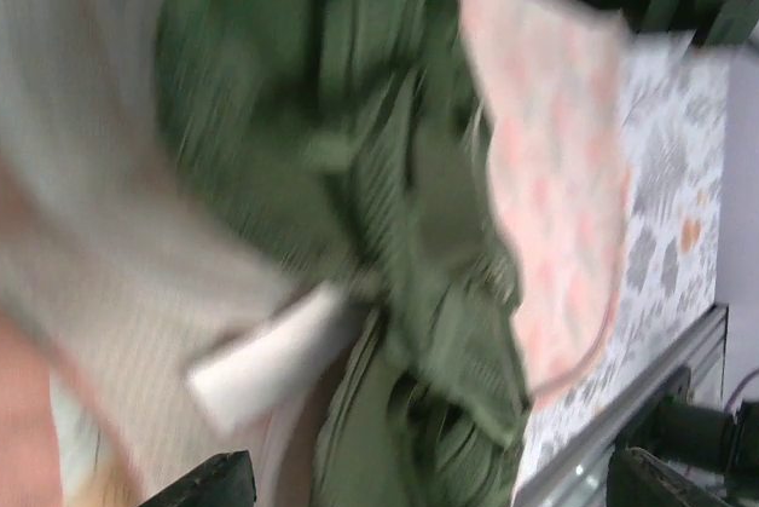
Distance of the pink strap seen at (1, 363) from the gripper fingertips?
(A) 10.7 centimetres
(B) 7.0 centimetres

(A) 10.7 centimetres

